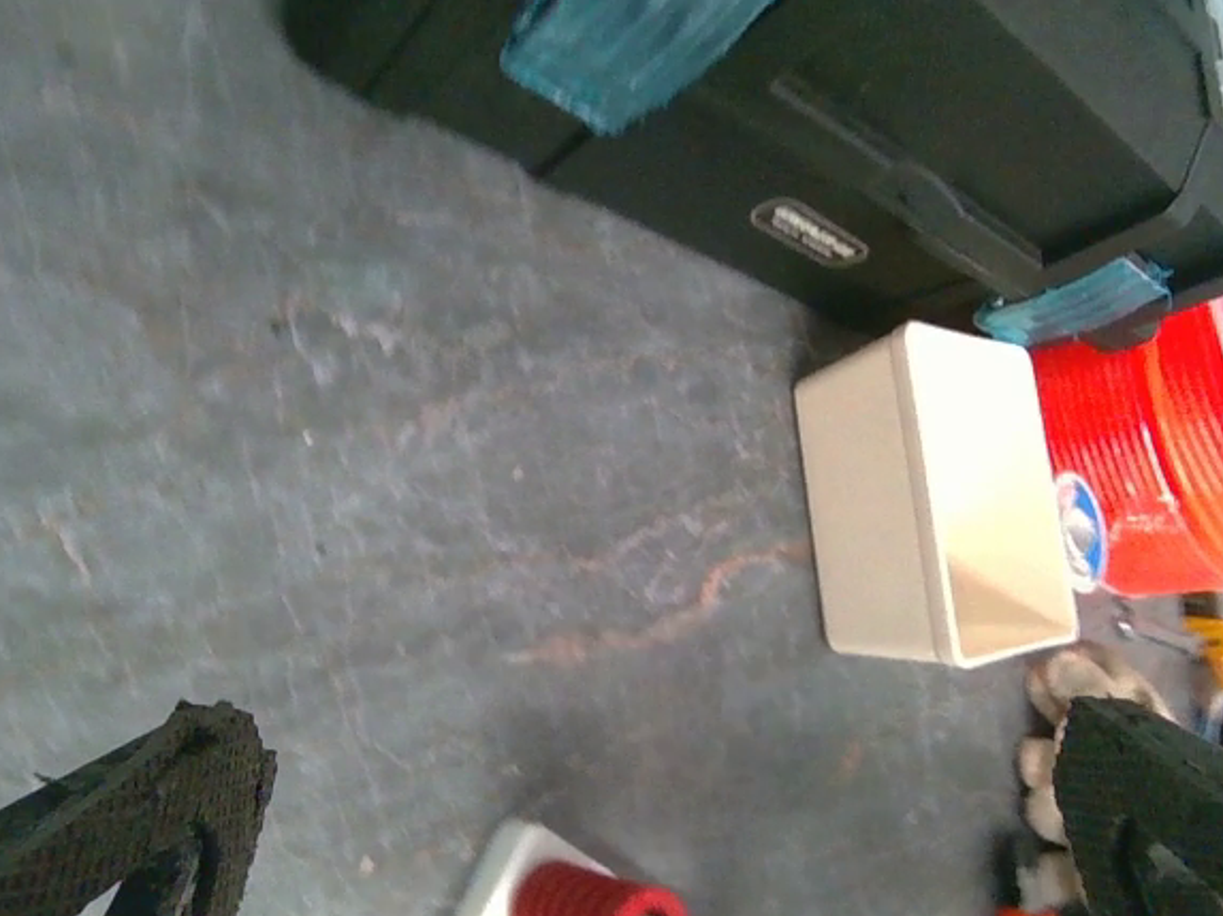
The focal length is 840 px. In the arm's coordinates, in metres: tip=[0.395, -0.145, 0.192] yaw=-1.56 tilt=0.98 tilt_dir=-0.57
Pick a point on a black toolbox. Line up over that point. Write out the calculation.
Black toolbox: at (935, 141)
Going straight down, the gripper lands at: (264, 776)
Offset right in the picture ≈ 0.163 m
Offset up in the picture ≈ 0.212 m
Picture right, in the arm's axes = (cos(yaw), sin(yaw)) = (cos(-1.56), sin(-1.56)) = (0.011, -1.000)
Picture up, in the arm's axes = (-sin(yaw), cos(yaw)) = (1.000, 0.011)
Move = offset right × picture right + offset up × picture up = 0.163 × (0.011, -1.000) + 0.212 × (1.000, 0.011) = (0.214, -0.161) m
New position = tip + move = (0.395, -0.145) + (0.214, -0.161) = (0.609, -0.306) m
Length of the move = √(0.214² + (-0.161)²) = 0.268 m
Lined up before moving (within 0.02 m)? 0.268 ≥ 0.02, so no
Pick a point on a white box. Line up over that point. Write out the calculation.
White box: at (940, 556)
Going straight down, the gripper lands at: (264, 776)
Offset right in the picture ≈ 0.230 m
Offset up in the picture ≈ 0.084 m
Picture right, in the arm's axes = (cos(yaw), sin(yaw)) = (cos(-1.56), sin(-1.56)) = (0.011, -1.000)
Picture up, in the arm's axes = (-sin(yaw), cos(yaw)) = (1.000, 0.011)
Move = offset right × picture right + offset up × picture up = 0.230 × (0.011, -1.000) + 0.084 × (1.000, 0.011) = (0.087, -0.229) m
New position = tip + move = (0.395, -0.145) + (0.087, -0.229) = (0.482, -0.374) m
Length of the move = √(0.087² + (-0.229)²) = 0.245 m
Lined up before moving (within 0.02 m)? 0.245 ≥ 0.02, so no
